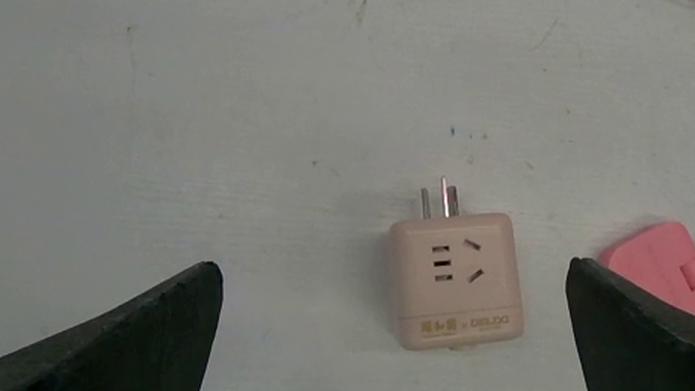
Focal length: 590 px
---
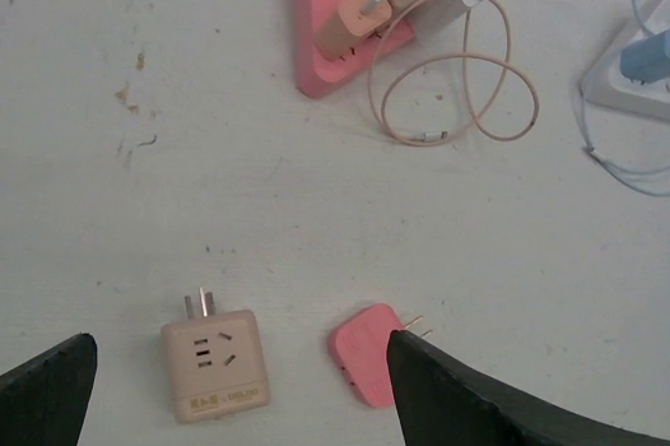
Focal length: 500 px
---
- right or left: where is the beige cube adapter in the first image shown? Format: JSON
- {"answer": "right"}
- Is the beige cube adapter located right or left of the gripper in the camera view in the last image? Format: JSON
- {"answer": "left"}
